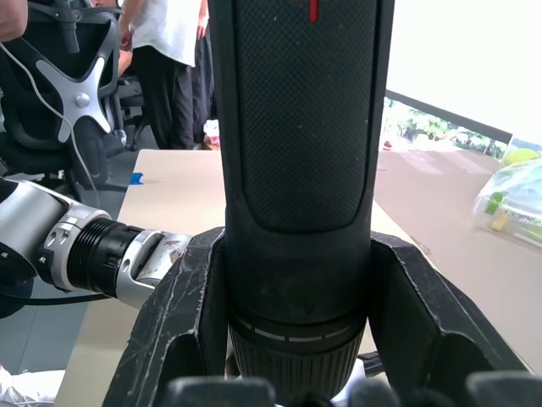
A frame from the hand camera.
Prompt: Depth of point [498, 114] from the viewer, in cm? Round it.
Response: 87 cm

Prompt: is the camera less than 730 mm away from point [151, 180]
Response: Yes

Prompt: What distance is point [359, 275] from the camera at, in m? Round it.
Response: 0.08 m

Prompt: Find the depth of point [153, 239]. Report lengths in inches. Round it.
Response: 10 in

